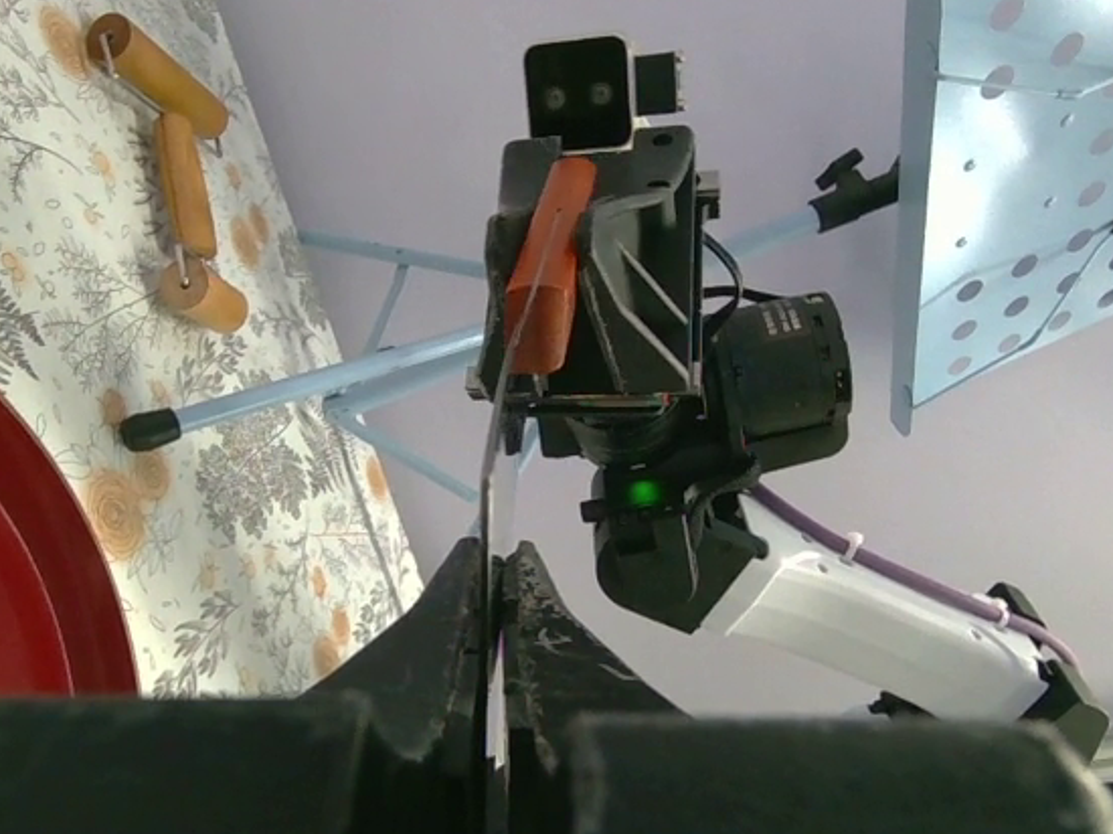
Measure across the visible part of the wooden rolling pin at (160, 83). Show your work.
True size ≈ 10.2 cm
Edges: (90, 24), (220, 134)
Size in pixels = √((220 - 90)² + (134 - 24)²) = 170 px
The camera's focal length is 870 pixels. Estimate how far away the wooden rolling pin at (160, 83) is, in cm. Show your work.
Distance = focal length × true size / size in pixels = 870 × 10.2 / 170 = 52.2 cm
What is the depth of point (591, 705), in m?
0.079
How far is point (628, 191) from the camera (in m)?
0.282
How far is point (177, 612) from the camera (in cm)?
44.5
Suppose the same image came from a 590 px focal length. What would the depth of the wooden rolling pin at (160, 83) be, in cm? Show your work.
Distance = focal length × true size / size in pixels = 590 × 10.2 / 170 = 35.4 cm
